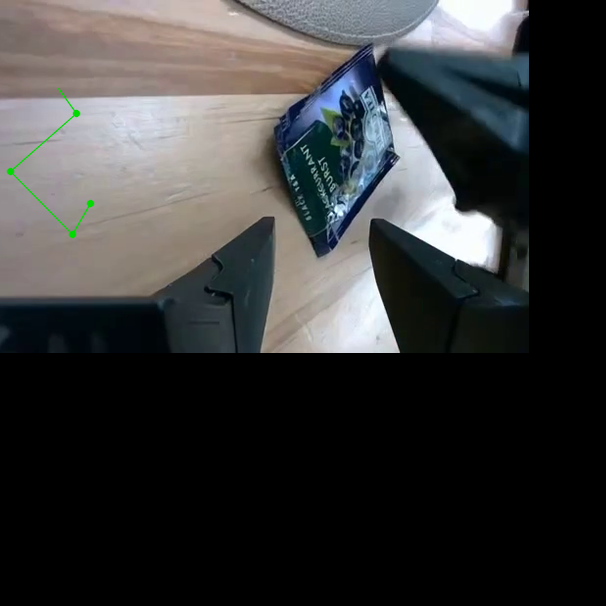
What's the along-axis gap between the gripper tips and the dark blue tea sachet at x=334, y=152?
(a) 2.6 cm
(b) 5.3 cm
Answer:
(a) 2.6 cm
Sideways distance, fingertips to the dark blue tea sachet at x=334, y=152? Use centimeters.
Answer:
0.3 cm to the right
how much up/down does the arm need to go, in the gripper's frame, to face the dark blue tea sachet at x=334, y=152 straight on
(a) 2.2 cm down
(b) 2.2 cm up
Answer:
(b) 2.2 cm up
